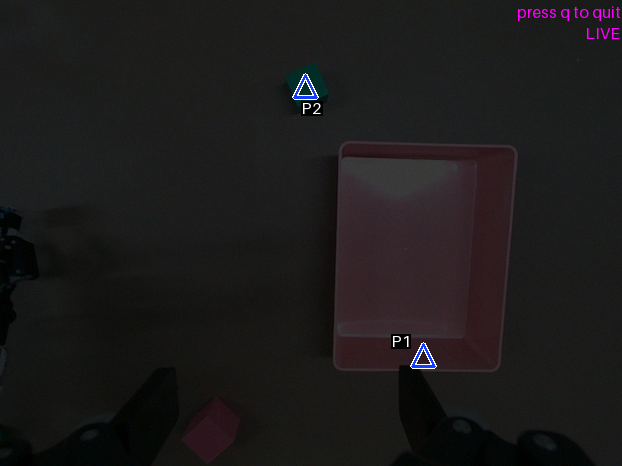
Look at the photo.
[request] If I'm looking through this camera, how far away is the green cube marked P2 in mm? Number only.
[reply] 548
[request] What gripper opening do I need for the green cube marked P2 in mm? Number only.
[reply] 54
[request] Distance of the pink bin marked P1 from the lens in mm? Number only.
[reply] 581
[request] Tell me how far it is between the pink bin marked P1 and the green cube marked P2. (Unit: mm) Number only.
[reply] 444
